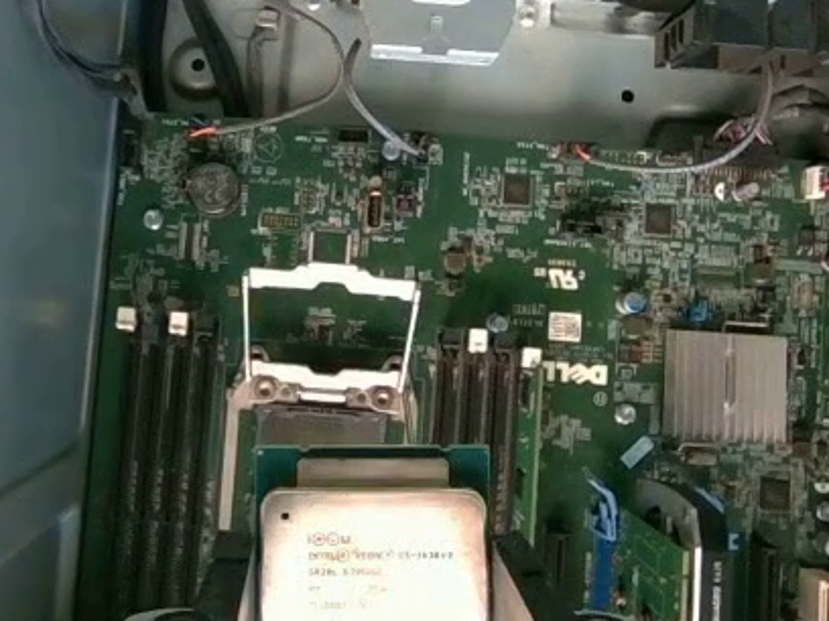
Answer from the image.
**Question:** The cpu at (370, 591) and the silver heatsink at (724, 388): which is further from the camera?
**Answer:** the silver heatsink

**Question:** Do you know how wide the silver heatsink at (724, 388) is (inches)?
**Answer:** around 1.9 in

